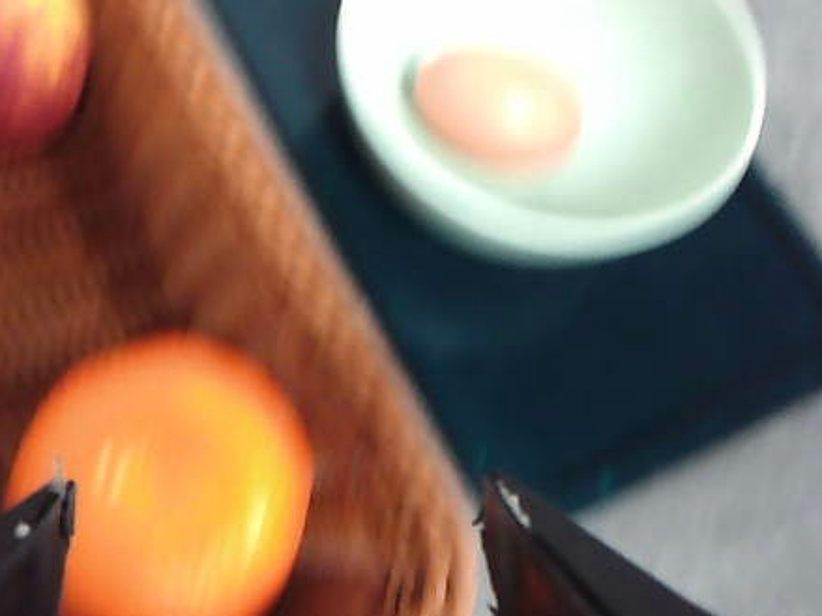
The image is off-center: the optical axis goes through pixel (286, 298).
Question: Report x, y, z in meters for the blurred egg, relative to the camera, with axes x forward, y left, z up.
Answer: (0.314, -0.077, 0.070)

